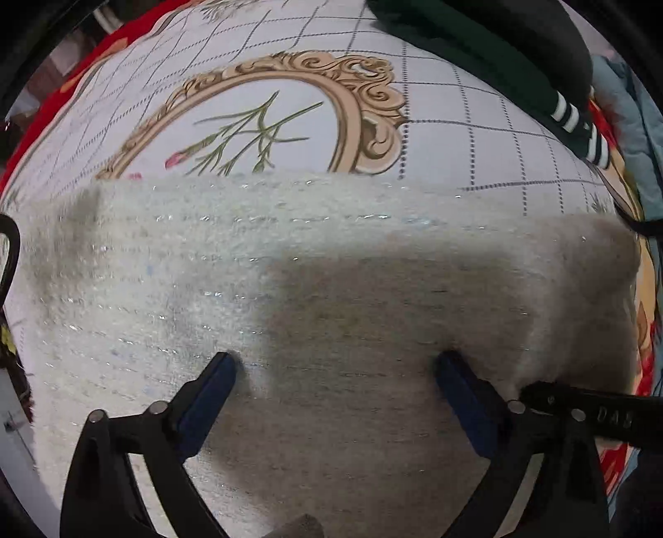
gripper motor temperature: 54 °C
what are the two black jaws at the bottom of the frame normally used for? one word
Gripping
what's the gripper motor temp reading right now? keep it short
54 °C
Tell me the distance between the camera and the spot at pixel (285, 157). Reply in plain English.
Measured from the camera, the spot at pixel (285, 157) is 11.9 centimeters away.
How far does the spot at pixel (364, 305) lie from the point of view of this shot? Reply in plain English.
The distance from the camera to the spot at pixel (364, 305) is 10.9 centimeters.
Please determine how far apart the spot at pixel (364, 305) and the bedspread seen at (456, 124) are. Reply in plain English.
Between the spot at pixel (364, 305) and the bedspread seen at (456, 124), the distance is 12.7 centimeters.
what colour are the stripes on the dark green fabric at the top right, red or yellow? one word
White
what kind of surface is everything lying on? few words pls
a patterned bedspread
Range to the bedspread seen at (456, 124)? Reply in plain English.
The distance between the lens and the bedspread seen at (456, 124) is 12.5 centimeters.
